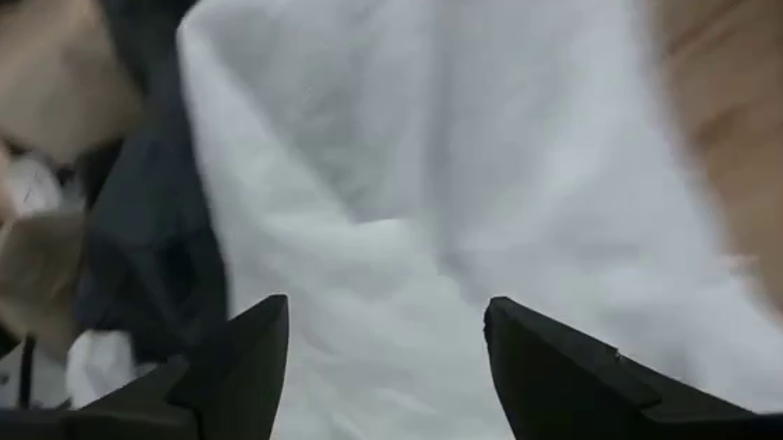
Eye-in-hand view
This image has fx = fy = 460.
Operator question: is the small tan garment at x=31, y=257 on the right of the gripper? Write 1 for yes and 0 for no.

0

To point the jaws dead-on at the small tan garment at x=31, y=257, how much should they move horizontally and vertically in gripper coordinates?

Left by 22.3 cm, then down by 5.8 cm.

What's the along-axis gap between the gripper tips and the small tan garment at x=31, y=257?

Roughly 18.0 cm.

